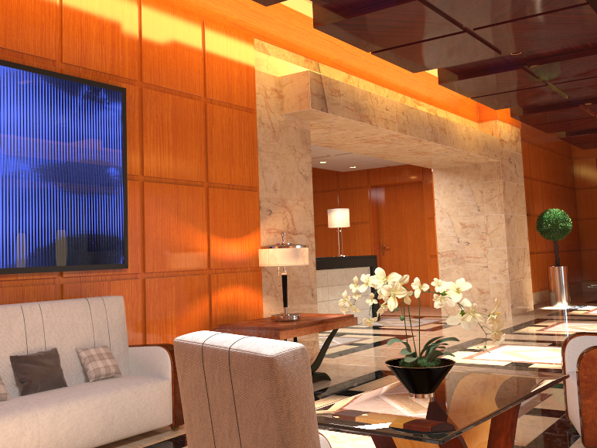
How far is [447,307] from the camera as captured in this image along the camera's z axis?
12.9m

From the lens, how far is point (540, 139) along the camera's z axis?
1584 centimetres

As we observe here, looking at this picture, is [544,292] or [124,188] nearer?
[124,188]

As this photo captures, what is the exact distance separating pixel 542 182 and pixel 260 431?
1516 centimetres

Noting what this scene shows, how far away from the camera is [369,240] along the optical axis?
50.2ft

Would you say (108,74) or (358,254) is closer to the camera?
(108,74)

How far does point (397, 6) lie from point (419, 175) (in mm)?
9021

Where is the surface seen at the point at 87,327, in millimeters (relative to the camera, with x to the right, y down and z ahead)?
(-1459, 716, 4761)

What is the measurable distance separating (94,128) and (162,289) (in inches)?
57.6

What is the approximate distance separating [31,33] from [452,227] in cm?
942

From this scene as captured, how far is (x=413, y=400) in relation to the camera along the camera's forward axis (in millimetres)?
3257

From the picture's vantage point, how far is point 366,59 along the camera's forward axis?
9.11 metres

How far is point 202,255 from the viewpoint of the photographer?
20.3 ft

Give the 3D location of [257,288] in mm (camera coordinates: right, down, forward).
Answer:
(-411, 640, 6829)

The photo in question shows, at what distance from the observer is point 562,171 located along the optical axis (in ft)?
56.5

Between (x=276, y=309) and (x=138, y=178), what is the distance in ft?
7.37

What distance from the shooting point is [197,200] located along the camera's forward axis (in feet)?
20.3

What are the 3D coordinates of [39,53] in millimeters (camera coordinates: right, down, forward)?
(-1888, -1242, 4877)

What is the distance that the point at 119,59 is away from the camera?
5.50 meters

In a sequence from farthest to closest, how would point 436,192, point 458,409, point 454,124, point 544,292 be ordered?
point 544,292
point 436,192
point 454,124
point 458,409

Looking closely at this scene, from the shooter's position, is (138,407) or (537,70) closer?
(138,407)

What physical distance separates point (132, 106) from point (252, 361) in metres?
4.28

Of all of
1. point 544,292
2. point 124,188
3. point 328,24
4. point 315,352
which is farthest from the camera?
point 544,292
